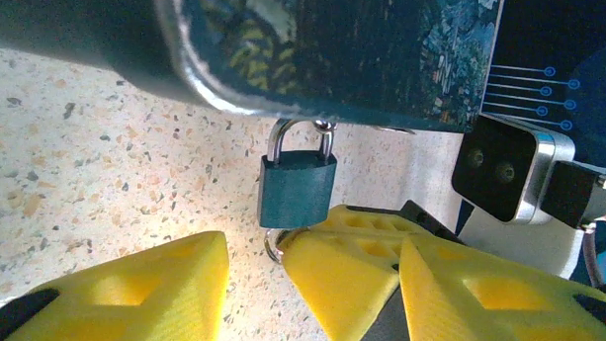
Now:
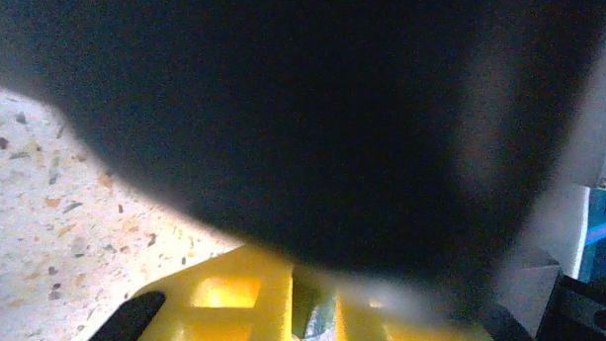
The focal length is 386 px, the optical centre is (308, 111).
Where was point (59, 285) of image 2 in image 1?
[178, 129]
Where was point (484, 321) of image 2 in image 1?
on the gripper
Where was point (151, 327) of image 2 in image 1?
on the gripper
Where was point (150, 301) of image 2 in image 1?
on the gripper
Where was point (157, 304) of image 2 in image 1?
on the gripper
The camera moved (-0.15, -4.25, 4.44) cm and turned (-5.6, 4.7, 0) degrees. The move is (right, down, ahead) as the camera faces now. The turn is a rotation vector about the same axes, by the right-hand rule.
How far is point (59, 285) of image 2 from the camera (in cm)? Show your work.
Same point in image 1: (178, 129)
Lens distortion: small
With the camera's turn undone = (178, 129) rotated by (5.6, -4.7, 0) degrees = (142, 91)
Disparity in y = 91 - 285 = -194 px
Pixels from centre = 91 - 111 = -20 px
Depth = (focal length · move down - pixels from centre · move ahead) / disparity = (386 · (-4.25) - (-20) · 4.44) / (-194) = (-1640.5 - (-88.8)) / (-194) = -1551.7 / (-194) = 8.0 cm
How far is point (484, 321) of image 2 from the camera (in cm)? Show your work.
Same point in image 1: it moves with the camera, so can't triangulate
Depth by eye ≈ 5.5 cm
